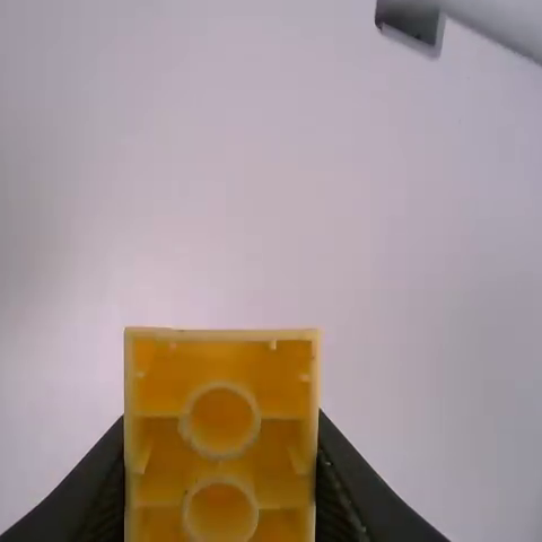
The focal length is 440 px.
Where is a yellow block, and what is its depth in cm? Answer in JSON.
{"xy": [221, 446], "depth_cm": 6.6}
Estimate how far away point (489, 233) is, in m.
0.370
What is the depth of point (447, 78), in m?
0.322
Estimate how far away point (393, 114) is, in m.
0.299
